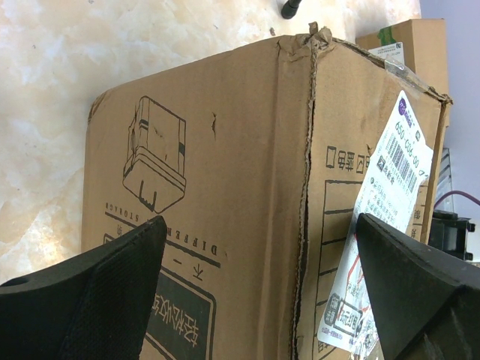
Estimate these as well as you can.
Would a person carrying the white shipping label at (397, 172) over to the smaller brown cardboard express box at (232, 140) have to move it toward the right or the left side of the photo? left
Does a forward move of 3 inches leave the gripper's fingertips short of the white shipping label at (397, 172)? no
